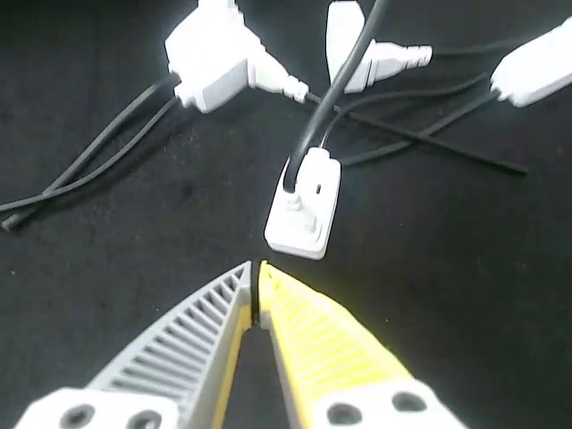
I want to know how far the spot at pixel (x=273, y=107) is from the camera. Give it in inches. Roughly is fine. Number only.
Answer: 10
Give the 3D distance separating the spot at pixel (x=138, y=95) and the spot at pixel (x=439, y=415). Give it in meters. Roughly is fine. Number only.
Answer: 0.24
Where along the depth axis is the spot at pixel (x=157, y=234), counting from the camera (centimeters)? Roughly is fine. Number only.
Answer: 21
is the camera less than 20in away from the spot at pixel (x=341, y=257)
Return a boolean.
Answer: true
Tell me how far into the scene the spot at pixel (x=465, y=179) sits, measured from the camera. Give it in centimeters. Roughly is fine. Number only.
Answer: 23
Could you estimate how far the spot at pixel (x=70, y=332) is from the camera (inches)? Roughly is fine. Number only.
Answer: 7
